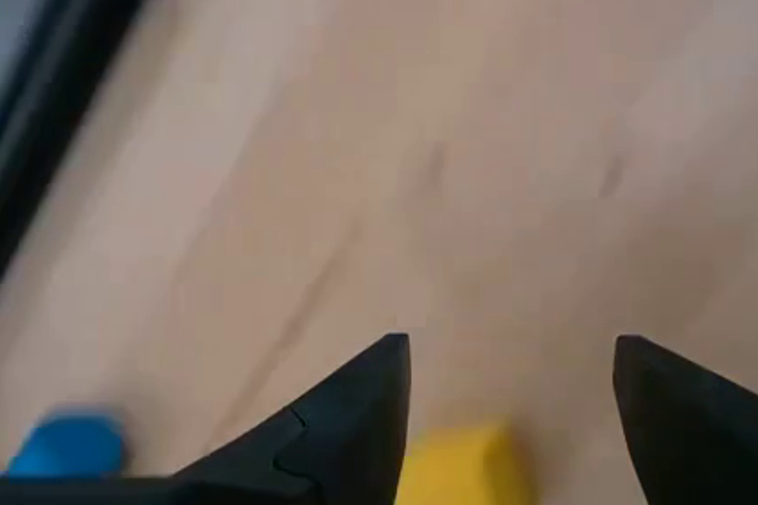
If x increases rightward in the image, is the image x of the blue block near (69, 446) minus the image x of the yellow block near (458, 491) positive or negative? negative
If tape were laid horizontally from the left edge of the picture, which would it reach using less tape, the blue block near (69, 446) or the yellow block near (458, 491)? the blue block
